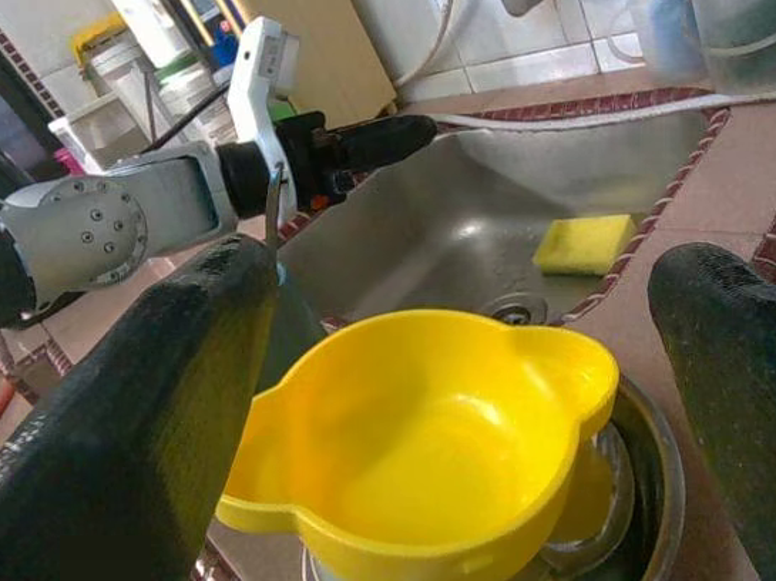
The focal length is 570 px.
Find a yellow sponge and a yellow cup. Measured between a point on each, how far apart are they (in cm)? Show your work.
Yellow sponge: at (581, 245), depth ≈ 59.9 cm
Yellow cup: at (413, 449), depth ≈ 23.6 cm
Difference in the image plane ≈ 18.5 cm
Depth difference = 59.9 − 23.6 = 36.3 cm
Total distance = √(difference in the image plane² + depth difference²) = √(18.5² + 36.3²) = 40.7 cm
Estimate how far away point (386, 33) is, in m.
0.804
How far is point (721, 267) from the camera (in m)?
0.088
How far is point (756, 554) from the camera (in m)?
0.072
